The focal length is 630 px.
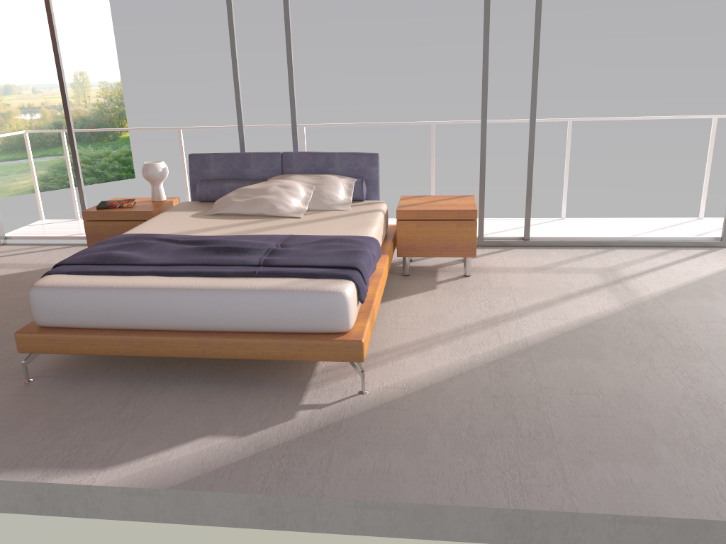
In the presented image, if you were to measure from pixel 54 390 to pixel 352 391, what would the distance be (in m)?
1.66

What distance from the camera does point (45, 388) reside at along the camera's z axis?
351 centimetres

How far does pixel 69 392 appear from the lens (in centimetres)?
345

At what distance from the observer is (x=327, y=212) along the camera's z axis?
16.1ft

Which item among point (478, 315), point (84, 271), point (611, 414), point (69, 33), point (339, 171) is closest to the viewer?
point (611, 414)

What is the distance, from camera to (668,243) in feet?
18.5

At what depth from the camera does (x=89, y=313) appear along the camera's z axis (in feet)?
11.3

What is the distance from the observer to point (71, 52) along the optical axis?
72.5 ft

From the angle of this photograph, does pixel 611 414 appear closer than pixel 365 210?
Yes

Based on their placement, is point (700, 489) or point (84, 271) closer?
point (700, 489)

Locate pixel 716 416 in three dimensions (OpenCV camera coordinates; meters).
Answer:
(1.70, 0.69, 3.02)

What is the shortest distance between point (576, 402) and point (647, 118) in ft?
12.9

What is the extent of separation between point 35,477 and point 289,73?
4006 millimetres

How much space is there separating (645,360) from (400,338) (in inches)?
56.5

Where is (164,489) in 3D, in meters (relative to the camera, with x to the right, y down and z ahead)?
(-0.83, 0.91, 2.63)

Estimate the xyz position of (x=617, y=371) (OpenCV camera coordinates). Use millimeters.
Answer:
(1411, 551, 3480)

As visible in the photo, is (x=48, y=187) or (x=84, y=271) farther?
(x=48, y=187)

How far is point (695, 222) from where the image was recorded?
243 inches

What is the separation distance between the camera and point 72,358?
12.7 ft

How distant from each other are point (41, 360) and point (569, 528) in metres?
3.15

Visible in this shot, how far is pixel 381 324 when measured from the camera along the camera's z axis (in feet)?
13.8

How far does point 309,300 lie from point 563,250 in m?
3.22

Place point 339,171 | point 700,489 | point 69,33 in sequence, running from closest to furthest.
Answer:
point 700,489, point 339,171, point 69,33
